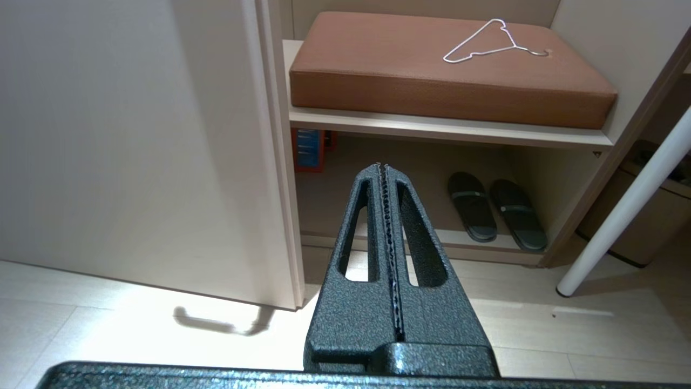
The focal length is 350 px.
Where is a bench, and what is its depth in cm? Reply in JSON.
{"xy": [448, 76], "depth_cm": 72.3}
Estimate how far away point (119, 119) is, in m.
0.569
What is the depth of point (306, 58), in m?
0.768
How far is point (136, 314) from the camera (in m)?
0.867
